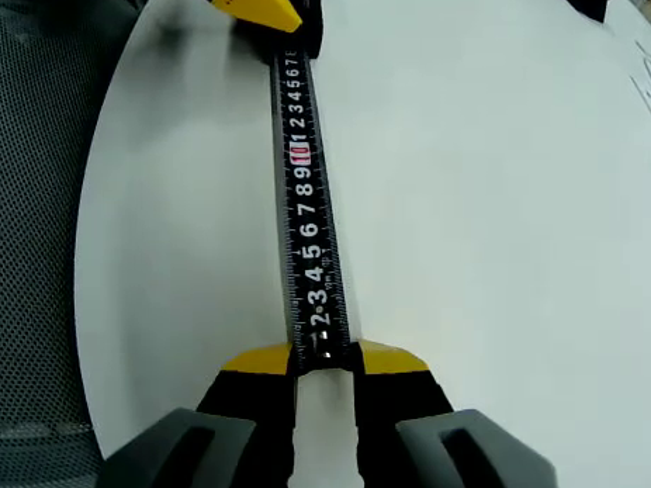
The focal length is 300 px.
- open gripper how much for the black tape measure @ (310, 255) in mm?
- 22 mm
- Give the depth of the black tape measure @ (310, 255) relative to the camera. Measure in mm.
- 125 mm
